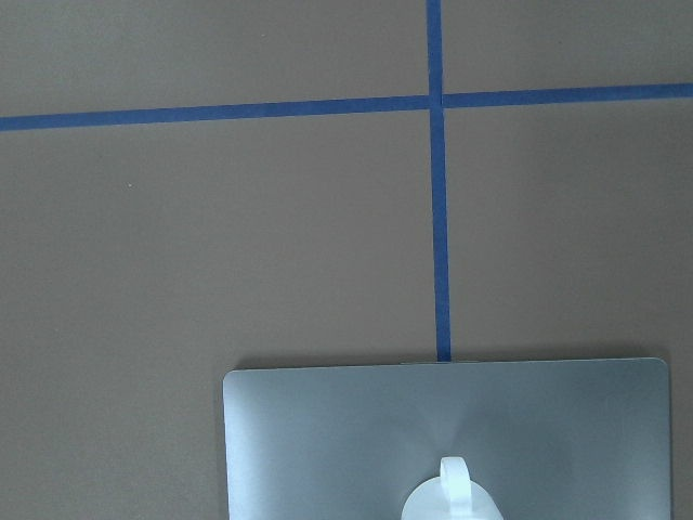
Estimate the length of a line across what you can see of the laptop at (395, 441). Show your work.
Physical size ≈ 30.2 cm
Edge pixels: (225, 444), (669, 438)
Size in pixels = √((669 - 225)² + (444 - 438)²) = 444 px
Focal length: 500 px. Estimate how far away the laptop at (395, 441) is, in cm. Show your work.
Depth = focal length · physical size / size in pixels = 500 · 30.2 / 444 = 34.0 cm
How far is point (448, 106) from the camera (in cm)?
34.7
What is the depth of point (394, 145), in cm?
35.0
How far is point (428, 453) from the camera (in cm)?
34.6
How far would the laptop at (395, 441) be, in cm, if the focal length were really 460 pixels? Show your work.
Depth = focal length · physical size / size in pixels = 460 · 30.2 / 444 = 31.3 cm
